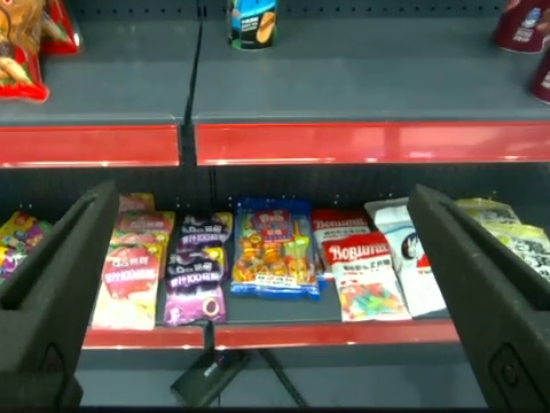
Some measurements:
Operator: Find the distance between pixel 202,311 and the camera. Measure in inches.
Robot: Approx. 25.7 in
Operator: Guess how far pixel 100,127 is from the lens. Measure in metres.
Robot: Approx. 0.355 m
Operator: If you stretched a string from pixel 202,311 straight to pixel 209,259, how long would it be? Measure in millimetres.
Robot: Approx. 110 mm
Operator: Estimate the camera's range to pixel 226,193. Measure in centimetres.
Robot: Approx. 81.8 cm
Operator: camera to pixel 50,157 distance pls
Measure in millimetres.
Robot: Approx. 358 mm
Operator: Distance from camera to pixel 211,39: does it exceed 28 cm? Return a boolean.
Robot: True
